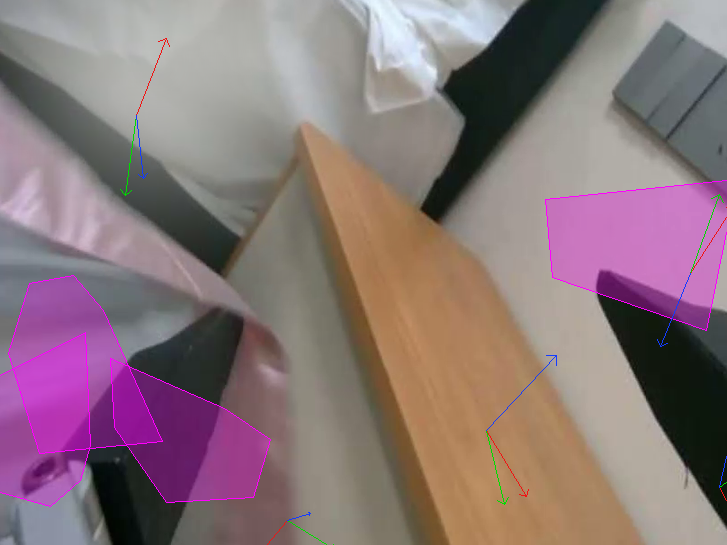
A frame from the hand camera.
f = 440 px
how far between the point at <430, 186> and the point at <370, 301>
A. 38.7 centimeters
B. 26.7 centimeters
A
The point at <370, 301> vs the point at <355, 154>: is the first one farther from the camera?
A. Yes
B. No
B
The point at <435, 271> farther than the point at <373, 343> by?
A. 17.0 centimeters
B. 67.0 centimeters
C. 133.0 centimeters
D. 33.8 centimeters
A
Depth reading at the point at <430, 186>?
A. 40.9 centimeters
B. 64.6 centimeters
B
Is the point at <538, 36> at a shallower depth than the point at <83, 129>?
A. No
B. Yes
A
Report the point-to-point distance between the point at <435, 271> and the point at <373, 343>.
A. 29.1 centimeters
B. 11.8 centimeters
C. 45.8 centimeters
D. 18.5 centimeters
D
